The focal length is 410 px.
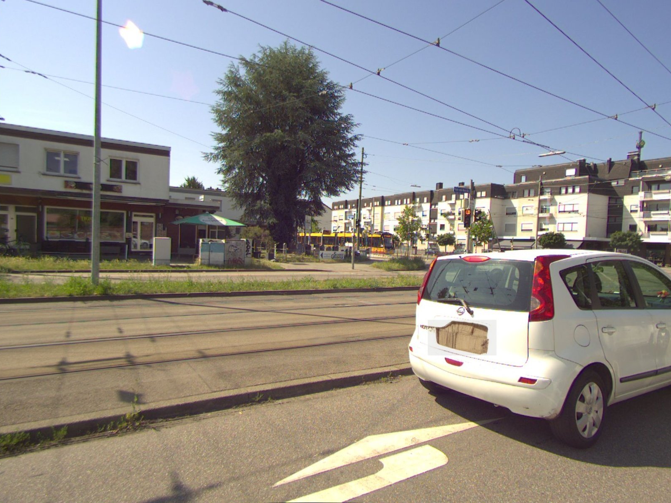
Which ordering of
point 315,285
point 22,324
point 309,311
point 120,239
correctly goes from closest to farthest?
point 22,324, point 309,311, point 315,285, point 120,239

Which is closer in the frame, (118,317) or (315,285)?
(118,317)

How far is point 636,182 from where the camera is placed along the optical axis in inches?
2468

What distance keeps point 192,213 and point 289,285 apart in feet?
67.4

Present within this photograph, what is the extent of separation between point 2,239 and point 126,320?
20.1m

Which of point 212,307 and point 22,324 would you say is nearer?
point 22,324

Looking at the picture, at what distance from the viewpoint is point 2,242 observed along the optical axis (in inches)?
826

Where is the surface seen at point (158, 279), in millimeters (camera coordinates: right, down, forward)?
(-4851, 733, 11041)

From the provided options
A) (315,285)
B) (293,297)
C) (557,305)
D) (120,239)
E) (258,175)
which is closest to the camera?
(557,305)

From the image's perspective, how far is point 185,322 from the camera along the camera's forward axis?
23.2 feet

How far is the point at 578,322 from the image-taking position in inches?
134

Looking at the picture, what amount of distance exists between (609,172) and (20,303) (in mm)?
77289

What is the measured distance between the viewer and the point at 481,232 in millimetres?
65018

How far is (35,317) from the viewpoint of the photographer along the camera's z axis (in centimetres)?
688

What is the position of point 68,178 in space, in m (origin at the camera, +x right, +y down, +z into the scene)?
(-15.40, -4.02, 23.01)

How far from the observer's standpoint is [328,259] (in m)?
30.0

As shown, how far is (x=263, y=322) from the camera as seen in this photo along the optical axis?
7.55 metres

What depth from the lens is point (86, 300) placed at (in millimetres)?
8756

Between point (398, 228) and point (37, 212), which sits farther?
point (398, 228)

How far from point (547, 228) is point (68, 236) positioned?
6632 cm

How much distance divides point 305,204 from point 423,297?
35803mm

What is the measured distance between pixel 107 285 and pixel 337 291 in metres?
6.25

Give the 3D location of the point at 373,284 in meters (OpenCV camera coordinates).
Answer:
(1.20, 1.04, 13.63)
